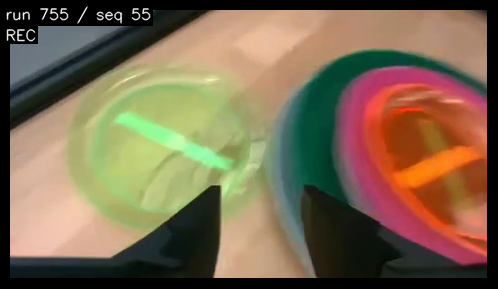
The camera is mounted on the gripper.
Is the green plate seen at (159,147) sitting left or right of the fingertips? left
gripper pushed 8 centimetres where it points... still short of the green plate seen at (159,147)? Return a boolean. true
